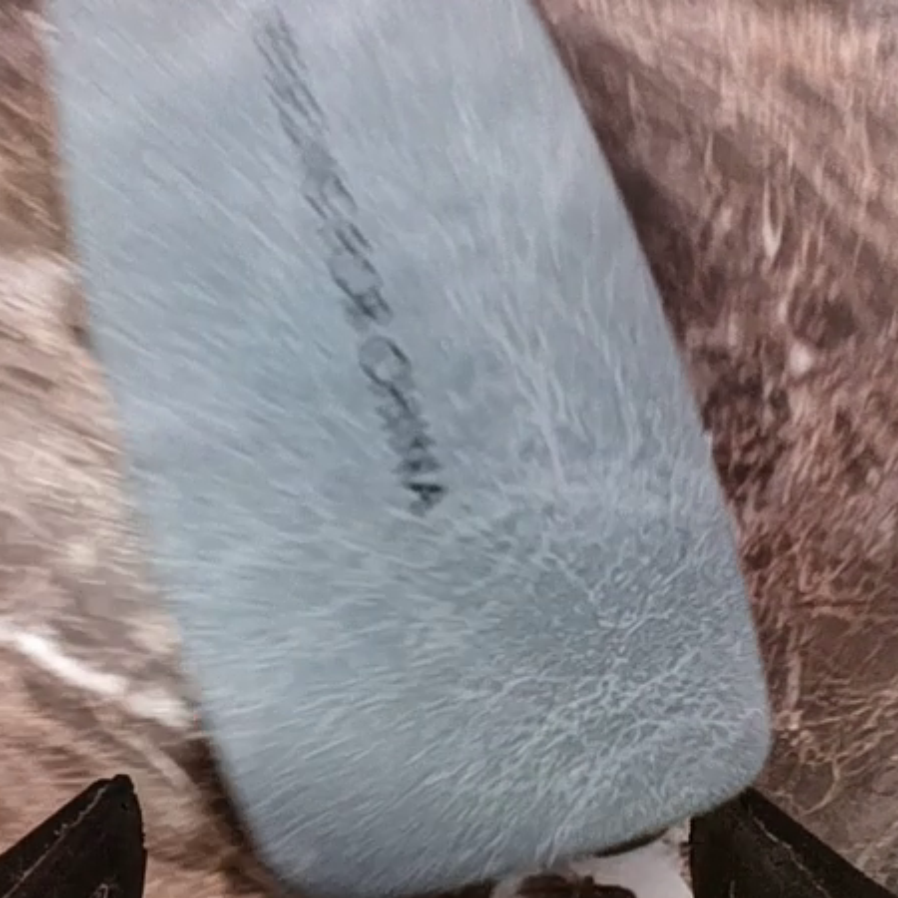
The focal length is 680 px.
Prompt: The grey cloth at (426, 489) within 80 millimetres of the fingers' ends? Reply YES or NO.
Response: YES

